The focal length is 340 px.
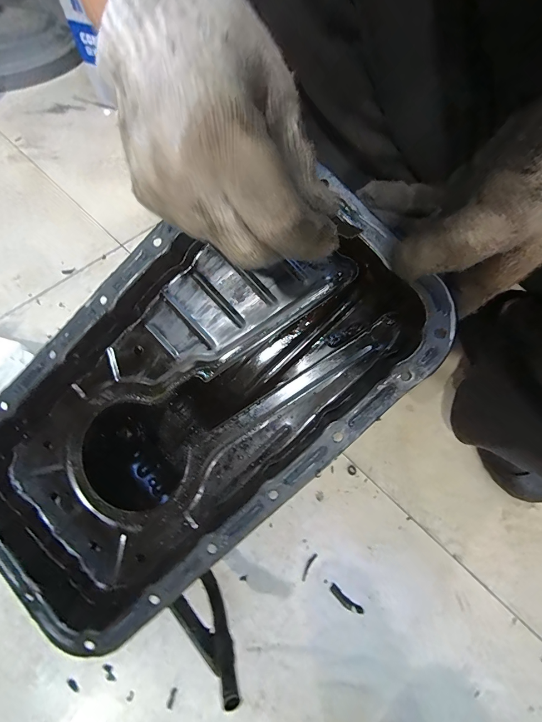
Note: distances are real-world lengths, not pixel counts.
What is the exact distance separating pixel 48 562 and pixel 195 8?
0.377m

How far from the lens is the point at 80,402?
0.962 feet

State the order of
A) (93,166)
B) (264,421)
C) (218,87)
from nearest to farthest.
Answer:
(218,87) < (264,421) < (93,166)

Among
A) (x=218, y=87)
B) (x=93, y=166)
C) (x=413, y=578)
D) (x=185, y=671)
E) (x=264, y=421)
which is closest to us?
(x=218, y=87)

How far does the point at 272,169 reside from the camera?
0.459 ft

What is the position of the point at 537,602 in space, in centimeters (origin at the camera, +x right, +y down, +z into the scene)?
(29.0, 26.2, 36.6)

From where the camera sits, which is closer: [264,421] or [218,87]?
[218,87]

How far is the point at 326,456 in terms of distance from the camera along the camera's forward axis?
0.226 m

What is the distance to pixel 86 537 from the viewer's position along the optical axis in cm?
29.4

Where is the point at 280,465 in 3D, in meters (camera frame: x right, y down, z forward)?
(0.007, 0.077, 0.246)

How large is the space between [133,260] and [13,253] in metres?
0.450

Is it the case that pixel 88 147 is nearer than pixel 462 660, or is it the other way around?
pixel 462 660

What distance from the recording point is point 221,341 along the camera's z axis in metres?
0.274

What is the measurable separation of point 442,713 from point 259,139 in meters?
0.494

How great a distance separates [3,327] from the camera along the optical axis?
1.593 feet

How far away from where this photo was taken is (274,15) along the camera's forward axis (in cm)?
28.2

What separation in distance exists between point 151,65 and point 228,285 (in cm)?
15.1

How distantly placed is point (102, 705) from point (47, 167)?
81.9 cm

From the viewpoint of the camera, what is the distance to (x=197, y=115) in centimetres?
12.5

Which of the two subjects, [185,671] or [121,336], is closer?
[121,336]

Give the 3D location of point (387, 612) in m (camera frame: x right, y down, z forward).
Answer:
(0.120, 0.261, 0.350)

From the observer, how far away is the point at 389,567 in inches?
14.56

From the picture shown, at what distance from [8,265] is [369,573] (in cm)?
67.4
